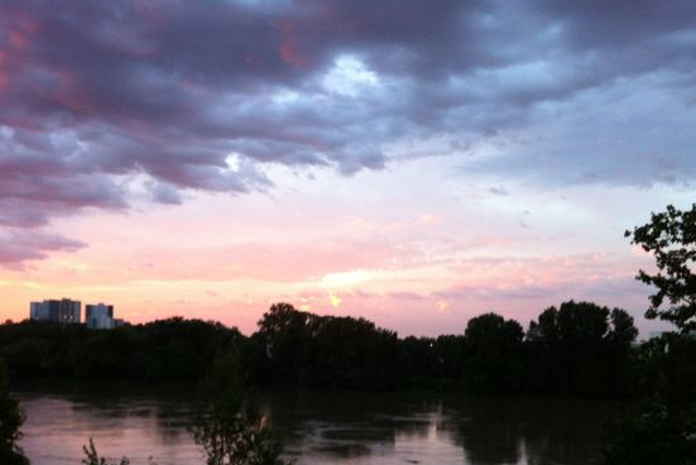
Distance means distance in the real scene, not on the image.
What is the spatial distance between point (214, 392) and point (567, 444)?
42437 millimetres

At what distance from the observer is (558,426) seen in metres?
72.0

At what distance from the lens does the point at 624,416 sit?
20697 millimetres

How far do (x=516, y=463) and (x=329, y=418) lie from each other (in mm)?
26294

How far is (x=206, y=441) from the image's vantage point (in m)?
25.7

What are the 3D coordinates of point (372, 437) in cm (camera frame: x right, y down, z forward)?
(186, 1597, 6162)

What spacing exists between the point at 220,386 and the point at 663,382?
13876 millimetres

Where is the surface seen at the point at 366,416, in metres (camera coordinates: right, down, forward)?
(1.85, 17.98, 77.45)

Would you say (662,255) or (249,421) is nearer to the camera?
(662,255)

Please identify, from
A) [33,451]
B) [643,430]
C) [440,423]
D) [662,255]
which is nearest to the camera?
[662,255]

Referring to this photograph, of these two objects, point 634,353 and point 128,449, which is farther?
point 128,449

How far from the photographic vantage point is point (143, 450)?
51700 mm

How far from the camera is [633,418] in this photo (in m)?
19.3

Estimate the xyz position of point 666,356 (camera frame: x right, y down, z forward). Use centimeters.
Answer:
(607, 237, 1515)

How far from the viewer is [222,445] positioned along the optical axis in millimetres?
24910

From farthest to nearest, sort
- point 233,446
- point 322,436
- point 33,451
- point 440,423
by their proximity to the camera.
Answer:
point 440,423, point 322,436, point 33,451, point 233,446

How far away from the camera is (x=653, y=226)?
14733 mm

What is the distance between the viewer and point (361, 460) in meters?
50.6

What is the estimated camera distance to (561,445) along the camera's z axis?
60.0 metres

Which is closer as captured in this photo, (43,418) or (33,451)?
(33,451)

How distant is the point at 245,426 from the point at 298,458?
1018 inches

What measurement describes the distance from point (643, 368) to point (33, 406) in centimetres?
7467

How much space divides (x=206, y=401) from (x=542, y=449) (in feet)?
123
